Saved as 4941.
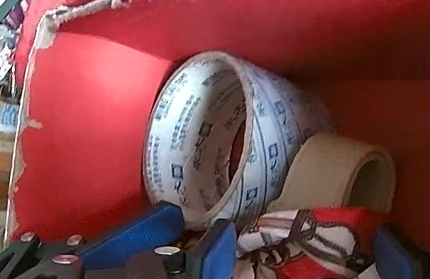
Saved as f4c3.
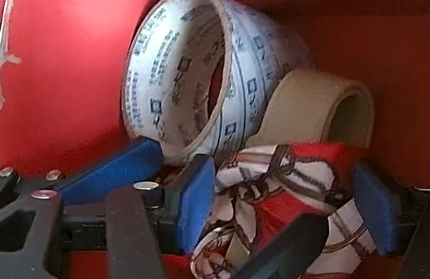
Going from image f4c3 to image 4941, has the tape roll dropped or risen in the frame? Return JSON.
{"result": "dropped"}

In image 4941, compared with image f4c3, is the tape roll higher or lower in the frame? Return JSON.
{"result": "lower"}

